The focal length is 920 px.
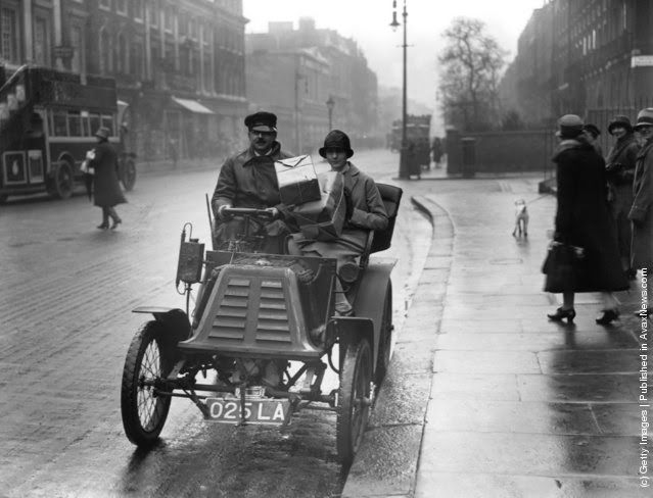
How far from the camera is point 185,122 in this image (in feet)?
198

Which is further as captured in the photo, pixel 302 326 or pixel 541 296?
pixel 541 296

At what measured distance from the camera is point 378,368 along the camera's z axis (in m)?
6.12

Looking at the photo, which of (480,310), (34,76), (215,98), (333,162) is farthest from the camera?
(215,98)

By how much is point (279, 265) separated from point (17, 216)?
53.1ft

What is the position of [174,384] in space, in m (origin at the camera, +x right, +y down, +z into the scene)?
(-0.81, 0.72, 4.90)

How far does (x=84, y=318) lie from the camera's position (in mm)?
8562

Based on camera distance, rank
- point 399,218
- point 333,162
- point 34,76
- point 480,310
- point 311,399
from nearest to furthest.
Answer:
point 311,399 < point 333,162 < point 480,310 < point 399,218 < point 34,76

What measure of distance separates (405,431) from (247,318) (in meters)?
1.03

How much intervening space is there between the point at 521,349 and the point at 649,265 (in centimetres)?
162

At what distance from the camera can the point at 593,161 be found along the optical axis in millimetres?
7418

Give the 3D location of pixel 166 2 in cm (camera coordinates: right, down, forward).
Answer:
(-1013, -1558, 5819)

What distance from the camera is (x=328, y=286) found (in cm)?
516

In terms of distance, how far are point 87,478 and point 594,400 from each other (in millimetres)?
2870

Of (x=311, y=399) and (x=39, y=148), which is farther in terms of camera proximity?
(x=39, y=148)

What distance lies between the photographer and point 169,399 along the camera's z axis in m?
5.13

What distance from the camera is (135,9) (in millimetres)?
52969

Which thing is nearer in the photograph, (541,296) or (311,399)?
(311,399)

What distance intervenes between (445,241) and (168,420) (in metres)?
8.70

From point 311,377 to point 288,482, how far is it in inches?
24.6

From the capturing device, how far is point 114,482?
176 inches

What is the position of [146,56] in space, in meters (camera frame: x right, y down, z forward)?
(-10.62, -11.38, 54.44)

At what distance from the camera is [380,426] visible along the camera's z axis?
5070 millimetres
